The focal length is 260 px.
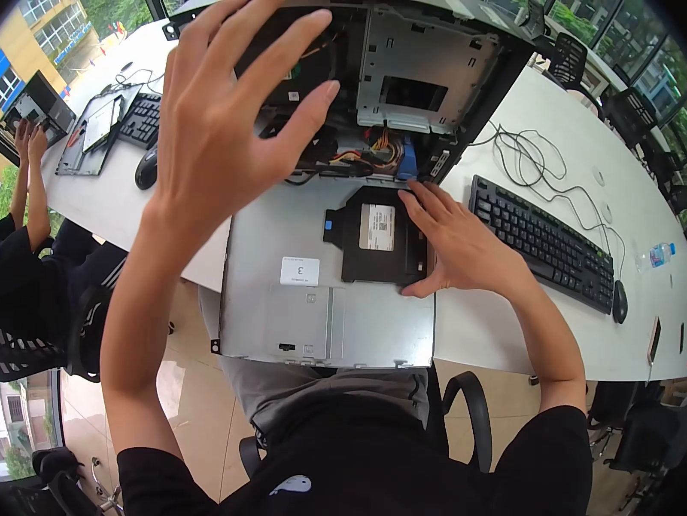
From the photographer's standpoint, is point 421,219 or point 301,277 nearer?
point 421,219

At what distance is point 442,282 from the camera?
29.3 centimetres

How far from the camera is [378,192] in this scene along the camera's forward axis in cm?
35.5

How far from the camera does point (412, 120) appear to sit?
27.2 centimetres

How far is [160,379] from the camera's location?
0.96 m

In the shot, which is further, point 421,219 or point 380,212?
point 380,212

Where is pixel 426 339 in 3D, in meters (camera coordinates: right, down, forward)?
(0.112, 0.109, 0.333)

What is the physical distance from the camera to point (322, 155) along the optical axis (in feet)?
0.98

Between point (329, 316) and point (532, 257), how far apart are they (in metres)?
0.34

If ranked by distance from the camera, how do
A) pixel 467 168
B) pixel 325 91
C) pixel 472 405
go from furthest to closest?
pixel 472 405 > pixel 467 168 > pixel 325 91

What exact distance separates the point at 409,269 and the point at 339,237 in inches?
3.98

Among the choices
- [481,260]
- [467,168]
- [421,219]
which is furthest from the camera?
[467,168]

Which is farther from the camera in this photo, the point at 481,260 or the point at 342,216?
the point at 342,216

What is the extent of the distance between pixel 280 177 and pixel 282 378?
491mm

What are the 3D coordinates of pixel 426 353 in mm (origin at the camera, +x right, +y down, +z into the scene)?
(114, 130, 330)

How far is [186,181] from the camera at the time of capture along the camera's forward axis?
0.420ft

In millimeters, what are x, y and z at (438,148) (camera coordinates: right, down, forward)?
(124, -140, 304)

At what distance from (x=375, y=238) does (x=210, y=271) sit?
0.23 m

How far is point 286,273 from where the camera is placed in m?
0.34

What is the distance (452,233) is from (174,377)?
129.0cm

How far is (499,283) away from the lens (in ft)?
0.79

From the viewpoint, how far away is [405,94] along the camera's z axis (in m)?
0.28

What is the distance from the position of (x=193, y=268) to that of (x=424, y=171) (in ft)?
1.18
